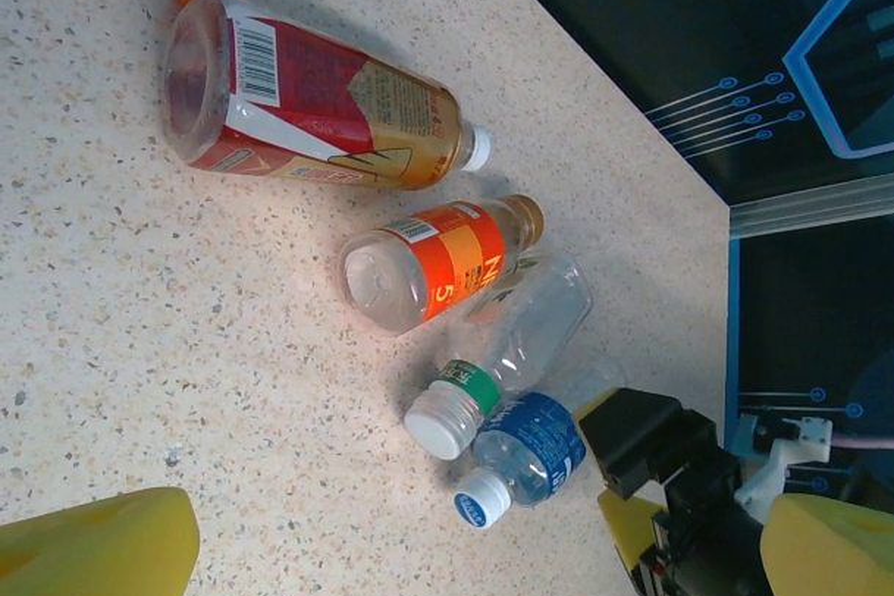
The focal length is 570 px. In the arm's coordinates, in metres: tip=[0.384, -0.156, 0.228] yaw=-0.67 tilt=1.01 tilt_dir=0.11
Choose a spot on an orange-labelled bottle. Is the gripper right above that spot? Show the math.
Orange-labelled bottle: at (433, 260)
Going straight down, the gripper lands at: (98, 448)
Gap right in the picture ≈ 0.126 m
Gap up in the picture ≈ 0.094 m
Picture right, in the arm's axes = (cos(yaw), sin(yaw)) = (cos(-0.67), sin(-0.67)) = (0.784, -0.621)
Picture up, in the arm's axes = (-sin(yaw), cos(yaw)) = (0.621, 0.784)
Move = gap right × picture right + gap up × picture up = 0.126 × (0.784, -0.621) + 0.094 × (0.621, 0.784) = (0.157, -0.005) m
New position = tip + move = (0.384, -0.156) + (0.157, -0.005) = (0.541, -0.161) m
Distance to move = √(0.157² + (-0.005)²) = 0.157 m
Lined up (within 0.02 m)? 0.157 ≥ 0.02, so no
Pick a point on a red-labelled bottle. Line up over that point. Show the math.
Red-labelled bottle: at (309, 99)
Going straight down, the gripper lands at: (98, 448)
Gap right in the picture ≈ 0.048 m
Gap up in the picture ≈ 0.152 m
Picture right, in the arm's axes = (cos(yaw), sin(yaw)) = (cos(-0.67), sin(-0.67)) = (0.784, -0.621)
Picture up, in the arm's axes = (-sin(yaw), cos(yaw)) = (0.621, 0.784)
Move = gap right × picture right + gap up × picture up = 0.048 × (0.784, -0.621) + 0.152 × (0.621, 0.784) = (0.132, 0.089) m
New position = tip + move = (0.384, -0.156) + (0.132, 0.089) = (0.516, -0.067) m
Distance to move = √(0.132² + 0.089²) = 0.159 m
Lined up to begin with (within 0.02 m)? 0.159 ≥ 0.02, so no
